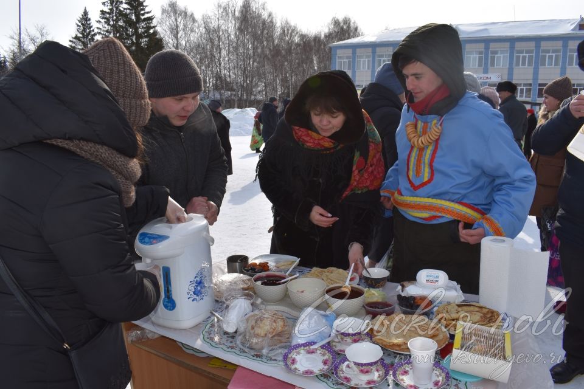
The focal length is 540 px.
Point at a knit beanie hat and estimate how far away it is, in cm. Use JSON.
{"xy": [121, 78], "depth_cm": 150.5}
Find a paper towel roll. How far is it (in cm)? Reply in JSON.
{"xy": [512, 278], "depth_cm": 154.9}
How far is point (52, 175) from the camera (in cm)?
117.5
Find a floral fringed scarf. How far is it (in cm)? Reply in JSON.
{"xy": [361, 158], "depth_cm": 223.5}
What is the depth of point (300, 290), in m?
1.693
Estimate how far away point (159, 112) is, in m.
2.198
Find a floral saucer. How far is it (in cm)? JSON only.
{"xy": [309, 358], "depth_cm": 139.5}
